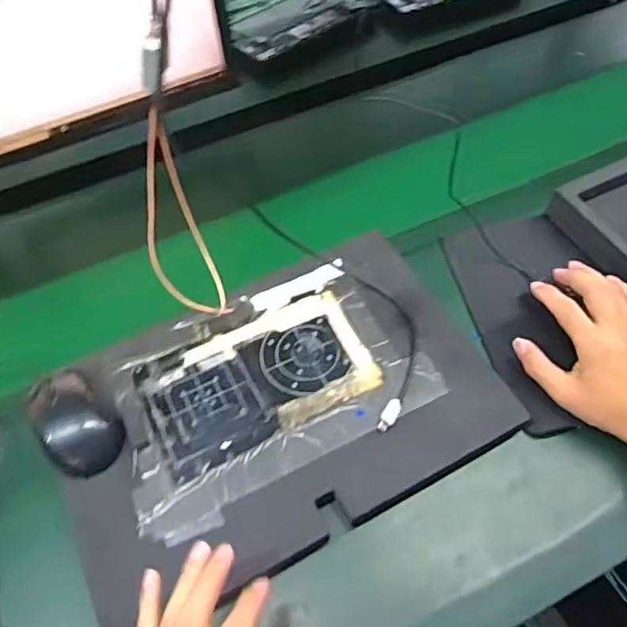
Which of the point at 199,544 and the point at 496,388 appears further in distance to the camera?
the point at 496,388

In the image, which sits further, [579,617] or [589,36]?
[589,36]

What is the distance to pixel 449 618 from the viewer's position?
442 millimetres

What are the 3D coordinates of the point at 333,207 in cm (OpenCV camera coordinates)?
(3.0, -15.6, 82.2)

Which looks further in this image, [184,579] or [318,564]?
[318,564]

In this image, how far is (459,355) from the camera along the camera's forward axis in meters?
0.534

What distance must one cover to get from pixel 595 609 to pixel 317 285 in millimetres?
663

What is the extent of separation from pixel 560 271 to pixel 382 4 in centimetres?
65.2

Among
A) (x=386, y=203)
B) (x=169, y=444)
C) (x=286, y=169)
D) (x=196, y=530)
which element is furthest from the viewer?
(x=286, y=169)

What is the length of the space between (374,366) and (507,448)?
5.48 inches

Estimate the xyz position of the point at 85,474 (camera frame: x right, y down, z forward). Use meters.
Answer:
(-0.192, 0.136, 0.473)

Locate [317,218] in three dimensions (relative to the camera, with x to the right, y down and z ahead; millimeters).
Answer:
(6, -140, 822)

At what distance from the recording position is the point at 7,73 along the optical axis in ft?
2.137

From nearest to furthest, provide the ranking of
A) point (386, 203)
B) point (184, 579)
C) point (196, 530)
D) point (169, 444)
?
point (184, 579)
point (196, 530)
point (169, 444)
point (386, 203)

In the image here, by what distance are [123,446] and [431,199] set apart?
21.20 inches

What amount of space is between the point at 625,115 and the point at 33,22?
0.739 m

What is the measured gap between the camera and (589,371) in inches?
19.06

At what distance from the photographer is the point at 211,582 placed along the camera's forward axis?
0.369 m

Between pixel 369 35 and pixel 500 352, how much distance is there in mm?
656

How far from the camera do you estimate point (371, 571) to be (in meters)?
0.469

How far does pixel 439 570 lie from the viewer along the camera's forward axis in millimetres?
461

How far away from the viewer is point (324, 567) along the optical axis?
0.472m

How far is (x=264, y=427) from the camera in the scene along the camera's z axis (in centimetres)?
50.1
